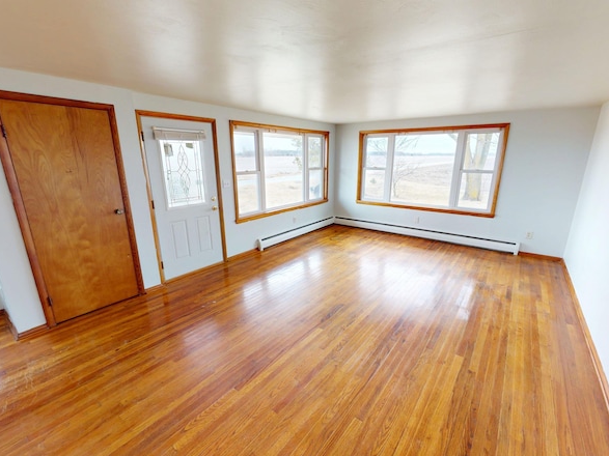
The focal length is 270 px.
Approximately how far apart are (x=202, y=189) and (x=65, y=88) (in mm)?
1629

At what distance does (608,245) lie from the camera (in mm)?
2257

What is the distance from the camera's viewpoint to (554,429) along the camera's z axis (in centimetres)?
156

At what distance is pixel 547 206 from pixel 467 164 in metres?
1.32

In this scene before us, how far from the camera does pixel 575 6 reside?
3.80 ft

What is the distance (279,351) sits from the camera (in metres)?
2.25

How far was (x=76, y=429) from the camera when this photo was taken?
1641 mm

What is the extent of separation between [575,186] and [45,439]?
20.0 feet

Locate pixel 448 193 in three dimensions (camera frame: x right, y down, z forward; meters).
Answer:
(2.65, -0.63, 4.95)

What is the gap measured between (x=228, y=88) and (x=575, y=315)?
418 cm

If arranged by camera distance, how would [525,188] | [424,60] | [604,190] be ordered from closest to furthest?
[424,60] < [604,190] < [525,188]

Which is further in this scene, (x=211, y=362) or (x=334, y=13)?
(x=211, y=362)

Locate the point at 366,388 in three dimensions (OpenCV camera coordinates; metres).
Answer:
(0.44, 1.13, 1.89)

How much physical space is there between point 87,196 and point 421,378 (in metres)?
3.36

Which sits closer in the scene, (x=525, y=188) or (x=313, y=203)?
(x=525, y=188)

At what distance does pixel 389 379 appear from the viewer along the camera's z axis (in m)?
1.96

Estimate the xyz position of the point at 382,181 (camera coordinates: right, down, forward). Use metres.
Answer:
(1.65, -0.97, 5.73)

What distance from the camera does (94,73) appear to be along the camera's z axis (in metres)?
2.25

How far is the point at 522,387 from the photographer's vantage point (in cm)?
186

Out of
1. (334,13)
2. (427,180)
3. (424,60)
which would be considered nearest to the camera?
(334,13)

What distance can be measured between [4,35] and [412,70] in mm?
2524

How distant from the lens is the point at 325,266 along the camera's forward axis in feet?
13.2

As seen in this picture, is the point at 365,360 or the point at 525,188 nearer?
the point at 365,360
